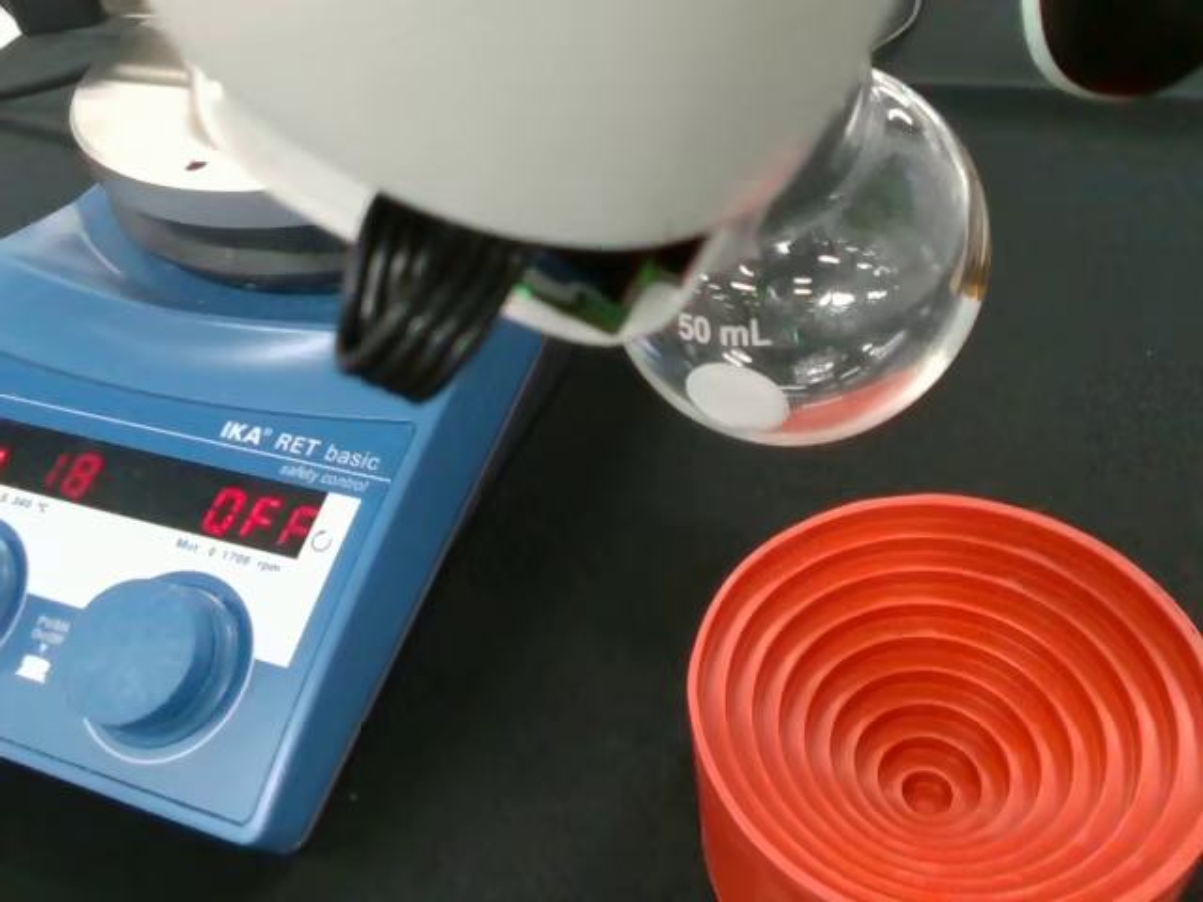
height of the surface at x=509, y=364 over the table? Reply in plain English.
Measured up from the table, the surface at x=509, y=364 is at 47mm.
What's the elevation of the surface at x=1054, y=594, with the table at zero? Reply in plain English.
Measured up from the table, the surface at x=1054, y=594 is at 39mm.
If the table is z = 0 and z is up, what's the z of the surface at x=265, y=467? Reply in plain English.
The surface at x=265, y=467 is 50mm above the table.
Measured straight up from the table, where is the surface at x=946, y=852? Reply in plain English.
Relative to the table, the height of the surface at x=946, y=852 is 28mm.
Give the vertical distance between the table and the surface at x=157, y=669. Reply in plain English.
The surface at x=157, y=669 is 45mm above the table.
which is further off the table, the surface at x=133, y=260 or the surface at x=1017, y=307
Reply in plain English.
The one that's higher is the surface at x=133, y=260.
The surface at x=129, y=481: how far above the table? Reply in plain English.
The surface at x=129, y=481 is 46mm above the table.
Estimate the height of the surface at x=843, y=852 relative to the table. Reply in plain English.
Relative to the table, the height of the surface at x=843, y=852 is 37mm.
